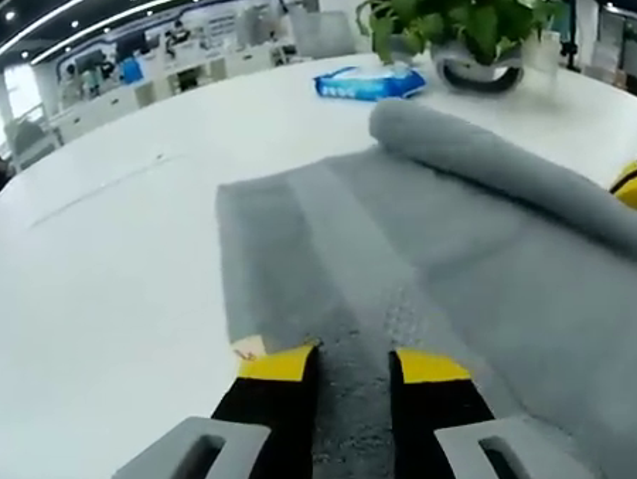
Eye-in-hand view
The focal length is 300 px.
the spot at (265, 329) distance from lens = 5.4 inches
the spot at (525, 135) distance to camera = 11.4 inches
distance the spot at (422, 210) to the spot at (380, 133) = 3.5 inches
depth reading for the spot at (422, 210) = 7.3 inches
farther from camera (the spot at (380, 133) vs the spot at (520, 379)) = the spot at (380, 133)
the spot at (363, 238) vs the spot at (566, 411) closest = the spot at (566, 411)
